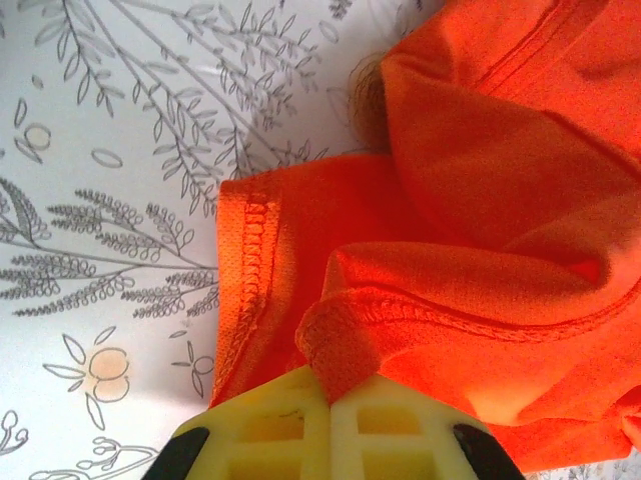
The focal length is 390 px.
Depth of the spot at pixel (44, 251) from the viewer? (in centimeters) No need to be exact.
11 cm.
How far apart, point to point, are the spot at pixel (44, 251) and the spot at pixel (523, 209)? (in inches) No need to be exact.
6 in.
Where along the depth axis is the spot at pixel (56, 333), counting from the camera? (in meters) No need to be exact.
0.11 m.
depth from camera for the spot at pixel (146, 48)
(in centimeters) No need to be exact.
11 cm.
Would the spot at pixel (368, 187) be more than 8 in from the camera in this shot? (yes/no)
No.
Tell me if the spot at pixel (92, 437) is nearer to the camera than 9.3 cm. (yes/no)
No.
